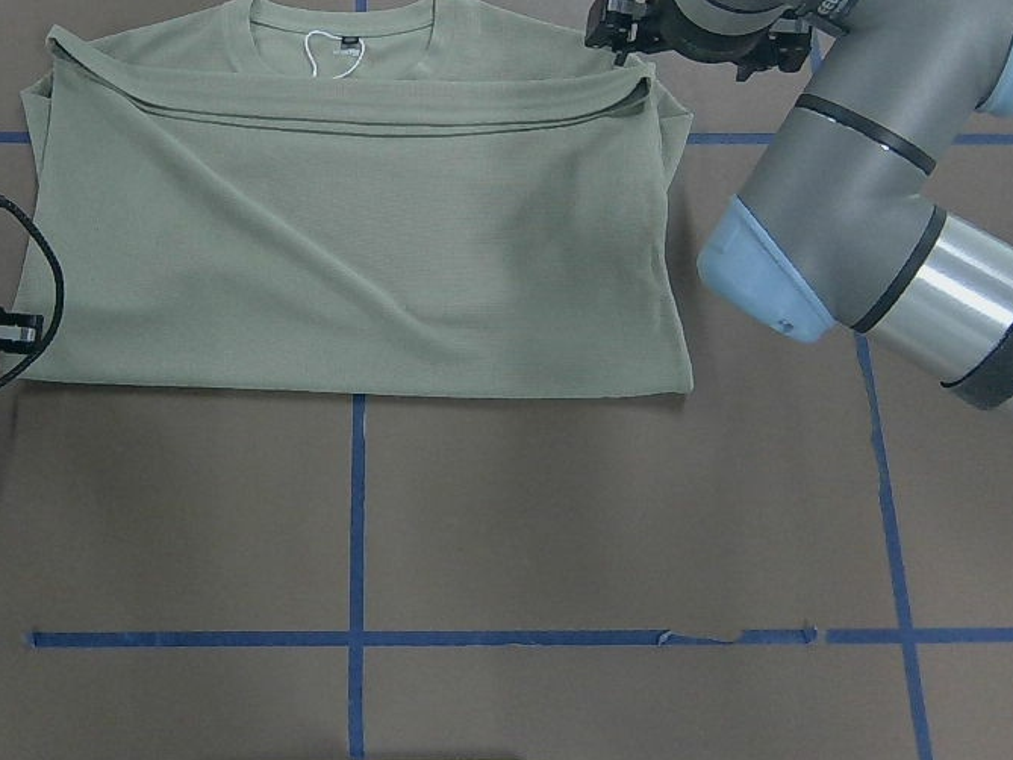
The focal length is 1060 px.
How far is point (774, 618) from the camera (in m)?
0.766
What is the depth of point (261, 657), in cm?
75.5
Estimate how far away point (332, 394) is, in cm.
81.8
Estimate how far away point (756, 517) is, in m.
0.791
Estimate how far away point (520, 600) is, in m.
0.766
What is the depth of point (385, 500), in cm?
79.2
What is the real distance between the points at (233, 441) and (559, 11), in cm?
47.0
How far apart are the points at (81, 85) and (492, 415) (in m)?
0.439
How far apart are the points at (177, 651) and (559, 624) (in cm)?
27.4
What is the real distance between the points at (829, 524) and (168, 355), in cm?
51.5
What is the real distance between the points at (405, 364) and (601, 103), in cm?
28.0
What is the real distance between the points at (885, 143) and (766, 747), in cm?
45.4
